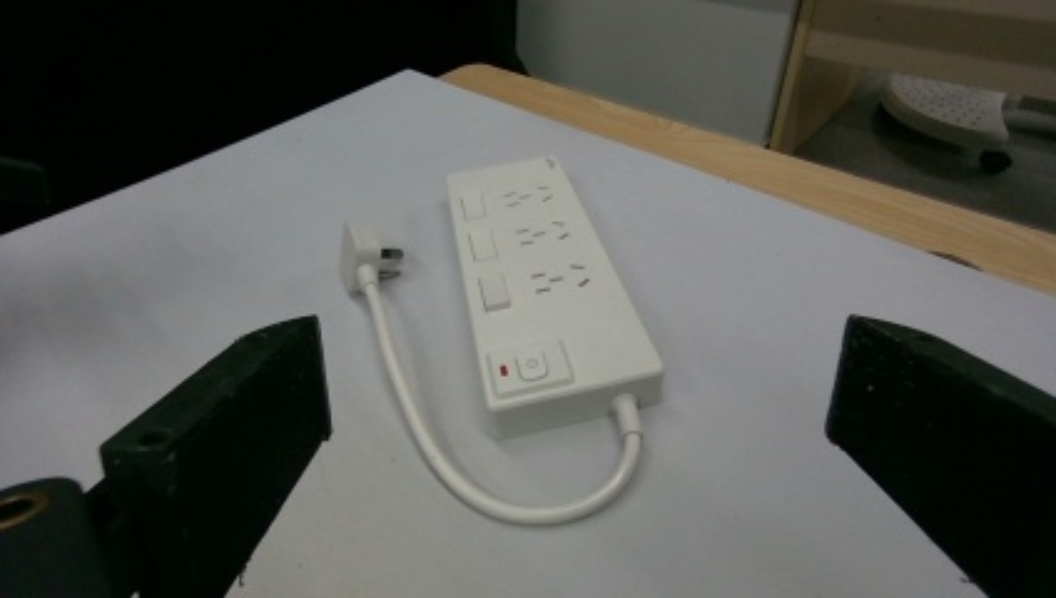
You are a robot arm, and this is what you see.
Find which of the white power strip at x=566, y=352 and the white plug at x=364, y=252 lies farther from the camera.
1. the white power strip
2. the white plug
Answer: 2
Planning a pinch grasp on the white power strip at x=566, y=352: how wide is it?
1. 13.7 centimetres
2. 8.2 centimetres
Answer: 2
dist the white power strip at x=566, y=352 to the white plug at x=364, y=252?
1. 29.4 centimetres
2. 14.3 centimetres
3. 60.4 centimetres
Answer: 2
